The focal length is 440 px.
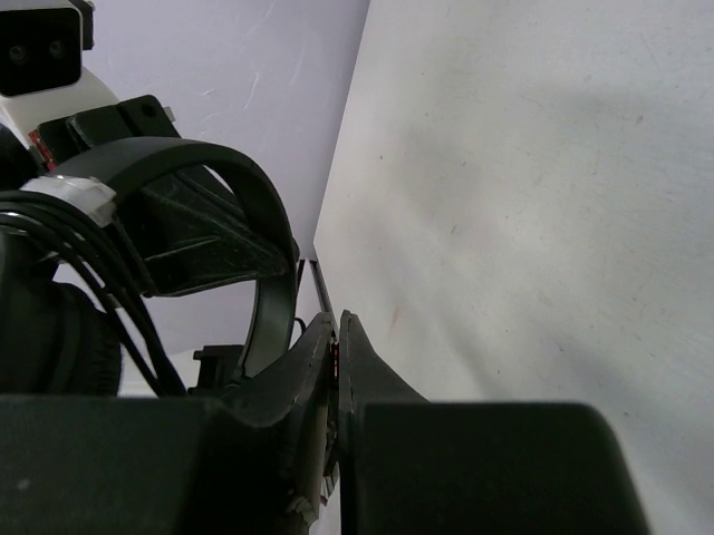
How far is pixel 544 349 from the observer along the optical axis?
19.7cm

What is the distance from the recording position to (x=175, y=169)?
14.3 centimetres

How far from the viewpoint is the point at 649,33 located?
0.167 meters

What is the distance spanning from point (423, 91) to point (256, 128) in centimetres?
38.5

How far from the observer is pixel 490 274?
0.808 ft

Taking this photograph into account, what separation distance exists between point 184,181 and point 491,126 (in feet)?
0.594

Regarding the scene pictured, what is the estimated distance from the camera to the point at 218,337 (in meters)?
0.854

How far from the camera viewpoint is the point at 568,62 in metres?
0.208

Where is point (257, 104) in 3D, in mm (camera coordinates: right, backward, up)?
(-155, -673, 263)

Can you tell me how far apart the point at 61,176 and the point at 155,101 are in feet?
0.424

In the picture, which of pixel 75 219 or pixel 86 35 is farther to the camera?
pixel 86 35

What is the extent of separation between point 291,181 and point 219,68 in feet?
0.654

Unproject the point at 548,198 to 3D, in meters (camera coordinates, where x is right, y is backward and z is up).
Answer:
(0.092, -0.209, 0.036)

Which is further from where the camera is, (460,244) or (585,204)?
(460,244)

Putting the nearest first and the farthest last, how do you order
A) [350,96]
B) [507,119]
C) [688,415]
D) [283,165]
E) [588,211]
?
1. [688,415]
2. [588,211]
3. [507,119]
4. [350,96]
5. [283,165]

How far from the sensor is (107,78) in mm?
618

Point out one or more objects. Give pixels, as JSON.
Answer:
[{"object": "thin black cable", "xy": [78, 262]}]

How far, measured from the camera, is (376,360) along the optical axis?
0.099 meters
